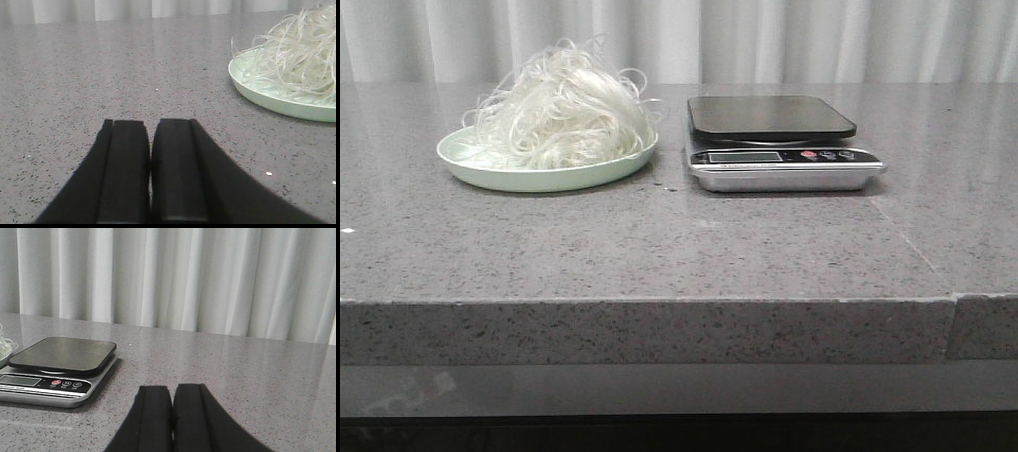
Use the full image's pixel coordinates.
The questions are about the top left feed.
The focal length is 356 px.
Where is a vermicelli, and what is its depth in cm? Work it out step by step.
Position in the image: (325, 52)
Edges: (307, 8), (307, 103)
Apparent size = 103 - 8 = 95 px
Actual size ≈ 9.8 cm
Distance = focal length · actual size / apparent size = 356 · 9.8 / 95 = 36.7 cm
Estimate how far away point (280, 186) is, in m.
0.25
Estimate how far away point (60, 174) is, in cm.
27.4
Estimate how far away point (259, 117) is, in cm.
34.0
